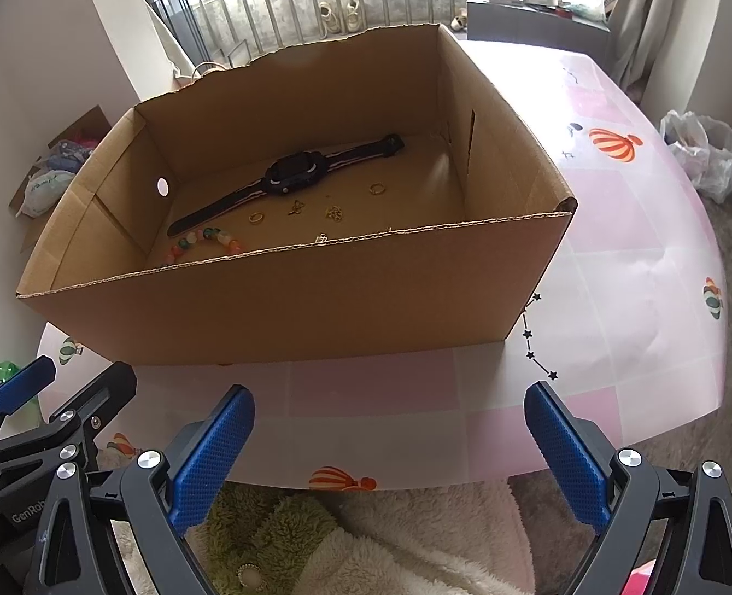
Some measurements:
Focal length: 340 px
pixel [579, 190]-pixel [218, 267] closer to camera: pixel [218, 267]
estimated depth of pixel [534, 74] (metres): 0.357
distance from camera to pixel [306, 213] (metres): 0.277
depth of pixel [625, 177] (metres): 0.244
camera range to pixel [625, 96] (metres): 0.320
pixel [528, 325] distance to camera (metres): 0.197
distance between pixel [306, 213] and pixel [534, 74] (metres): 0.384
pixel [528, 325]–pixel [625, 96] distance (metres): 0.439
